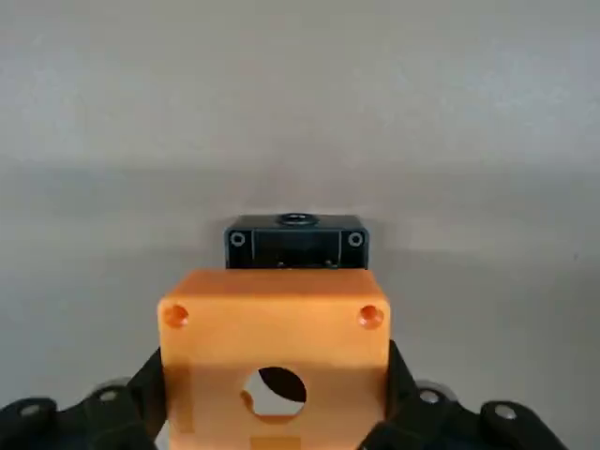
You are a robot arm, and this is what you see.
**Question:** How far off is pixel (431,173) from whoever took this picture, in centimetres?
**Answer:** about 19.9 cm

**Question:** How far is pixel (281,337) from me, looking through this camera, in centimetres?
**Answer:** about 11.8 cm

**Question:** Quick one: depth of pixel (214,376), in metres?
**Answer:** about 0.121 m

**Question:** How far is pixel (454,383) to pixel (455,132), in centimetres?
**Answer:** about 15.3 cm

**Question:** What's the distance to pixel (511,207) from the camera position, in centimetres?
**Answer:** about 20.2 cm

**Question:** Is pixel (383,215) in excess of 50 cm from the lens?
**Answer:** no

